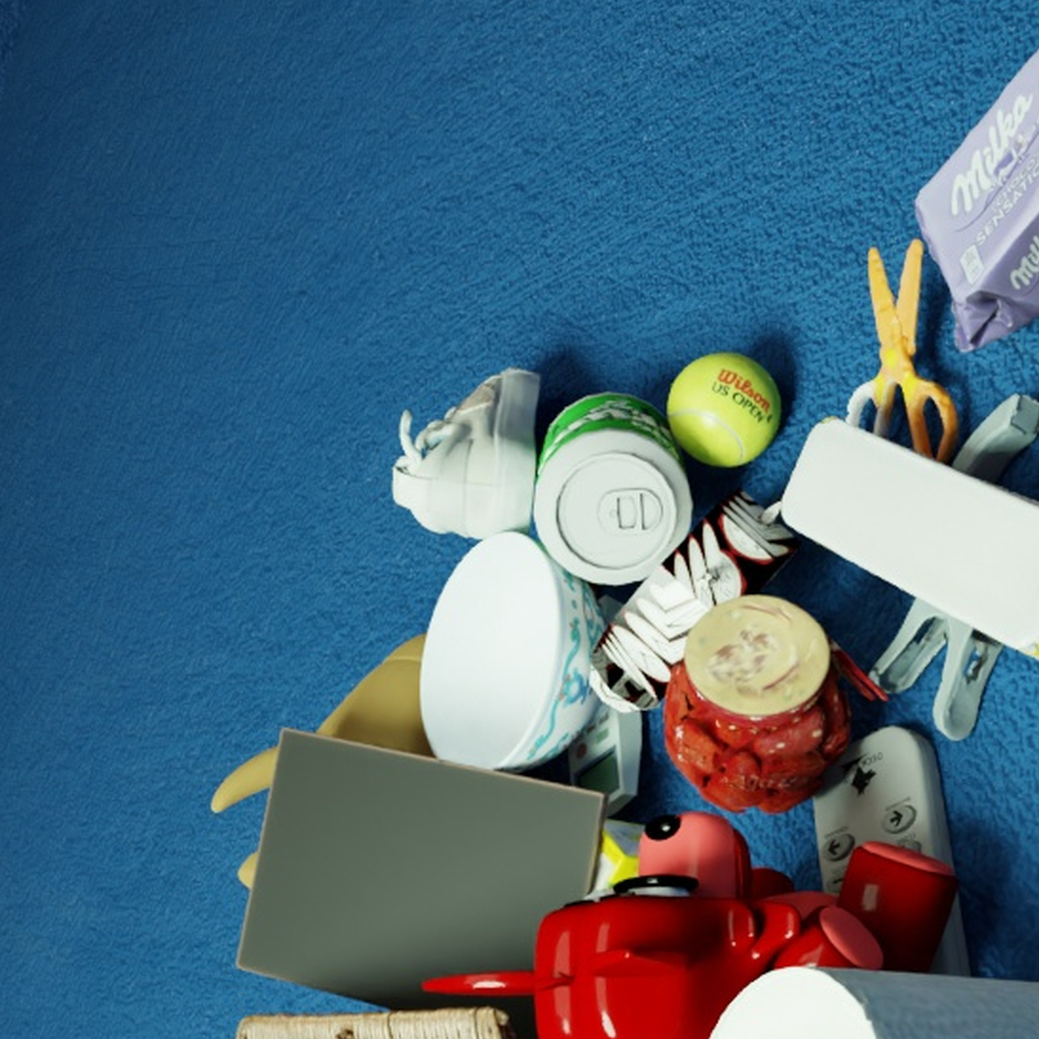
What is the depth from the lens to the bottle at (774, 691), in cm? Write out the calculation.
Opposite edges: (826, 633), (683, 776)
Real span across the view ≈ 10.0 cm
Apparent span = √((826 - 683)² + (776 - 633)²) = 202 px
Focal length ≈ 1740 px
Distance = focal length × real span / apparent span = 1740 × 10.0 / 202 = 86.1 cm
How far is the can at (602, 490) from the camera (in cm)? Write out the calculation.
Opposite edges: (612, 393), (612, 586)
Real span across the view ≈ 11.2 cm
Apparent span = 586 - 393 = 193 px
Distance = focal length × real span / apparent span = 1740 × 11.2 / 193 = 101.0 cm
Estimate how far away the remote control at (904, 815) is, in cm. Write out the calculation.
Opposite edges: (894, 725), (932, 971)
Real span across the view ≈ 12.0 cm
Apparent span = √((932 - 894)² + (971 - 725)²) = 249 px
Distance = focal length × real span / apparent span = 1740 × 12.0 / 249 = 83.9 cm
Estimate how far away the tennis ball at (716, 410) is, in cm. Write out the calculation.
Opposite edges: (665, 410), (782, 410)
Real span across the view ≈ 6.7 cm
Apparent span = 782 - 665 = 117 px
Distance = focal length × real span / apparent span = 1740 × 6.7 / 117 = 99.6 cm
